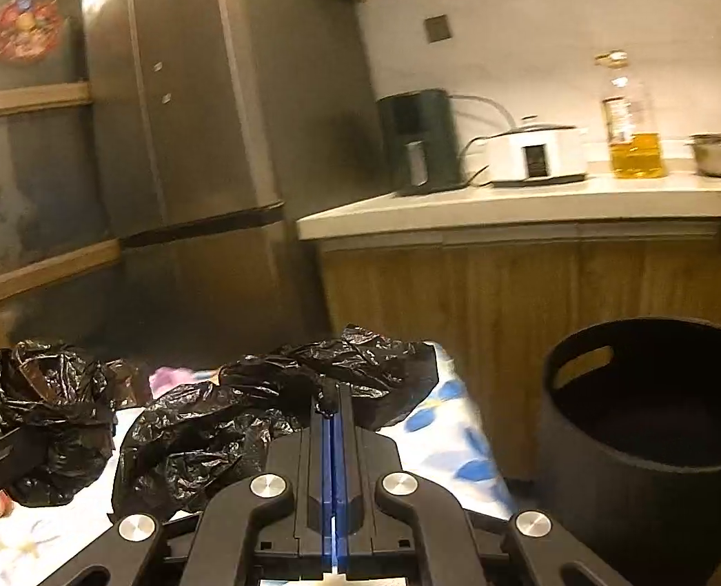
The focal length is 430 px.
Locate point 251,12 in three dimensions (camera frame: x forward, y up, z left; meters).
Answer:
(0.852, 0.688, 0.251)

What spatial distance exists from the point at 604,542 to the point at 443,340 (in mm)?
742

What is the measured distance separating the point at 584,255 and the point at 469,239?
0.786ft

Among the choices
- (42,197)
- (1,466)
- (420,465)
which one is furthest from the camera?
(42,197)

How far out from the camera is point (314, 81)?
1081mm

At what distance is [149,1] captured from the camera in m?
0.868

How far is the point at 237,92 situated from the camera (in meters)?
0.844

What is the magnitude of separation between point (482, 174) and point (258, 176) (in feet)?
2.265

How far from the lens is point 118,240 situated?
1304 millimetres

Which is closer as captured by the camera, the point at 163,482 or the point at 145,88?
the point at 163,482

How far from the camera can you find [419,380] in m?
0.139

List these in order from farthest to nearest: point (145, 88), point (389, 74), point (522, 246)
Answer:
point (389, 74) → point (145, 88) → point (522, 246)

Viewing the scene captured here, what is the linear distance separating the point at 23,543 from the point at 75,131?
142.9 centimetres

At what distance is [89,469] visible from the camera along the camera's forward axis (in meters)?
0.150

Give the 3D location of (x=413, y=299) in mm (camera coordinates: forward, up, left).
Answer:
(954, -14, -120)

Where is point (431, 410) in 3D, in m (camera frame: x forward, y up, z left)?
(0.428, -0.122, -0.075)

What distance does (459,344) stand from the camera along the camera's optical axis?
0.930 m

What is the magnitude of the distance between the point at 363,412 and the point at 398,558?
6.2 centimetres

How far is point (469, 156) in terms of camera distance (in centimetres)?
124.3

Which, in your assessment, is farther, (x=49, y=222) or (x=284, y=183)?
(x=49, y=222)

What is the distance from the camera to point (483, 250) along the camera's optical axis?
0.842 metres

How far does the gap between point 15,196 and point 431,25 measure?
148.3 cm
